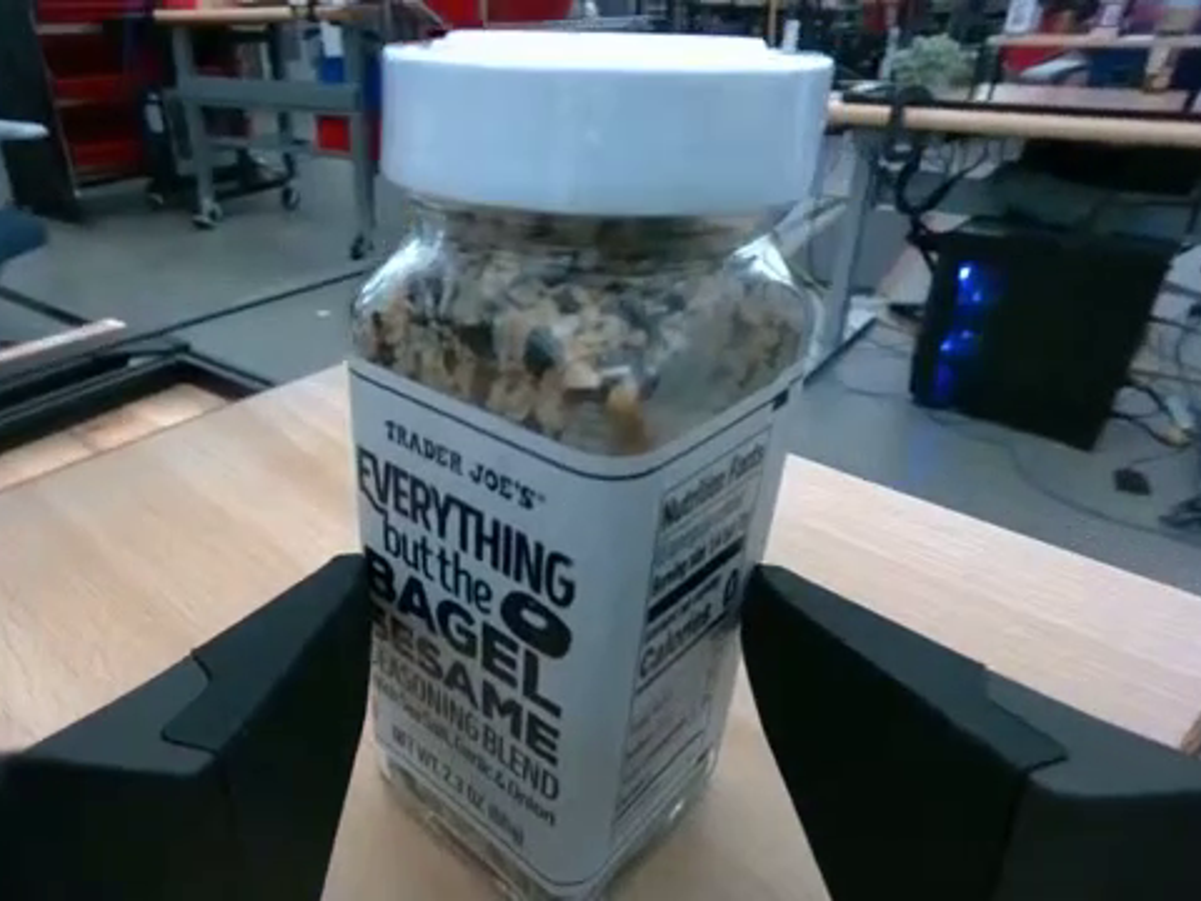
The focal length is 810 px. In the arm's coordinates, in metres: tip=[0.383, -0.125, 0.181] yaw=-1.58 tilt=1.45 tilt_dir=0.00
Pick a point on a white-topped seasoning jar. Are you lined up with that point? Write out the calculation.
White-topped seasoning jar: at (586, 316)
Where the gripper would land if it went straight down: (573, 800)
Gap right in the image ≈ 0.003 m
Gap up in the image ≈ -0.015 m, ignoring height (the point only appears above the landing spot because of the viewpoint)
Image right, in the arm's axes = (cos(yaw), sin(yaw)) = (cos(-1.58), sin(-1.58)) = (-0.009, -1.000)
Image up, in the arm's axes = (-sin(yaw), cos(yaw)) = (1.000, -0.009)
Move = gap right * image right + gap up * image up = 0.003 * (-0.009, -1.000) + (-0.015) * (1.000, -0.009) = (-0.015, -0.003) m
Target = tip + move = (0.383, -0.125) + (-0.015, -0.003) = (0.368, -0.128) m
Length of the move = sqrt((-0.015)^2 + (-0.003)^2) = 0.015 m
Lined up (within 0.02 m)? 0.015 < 0.02, so yes
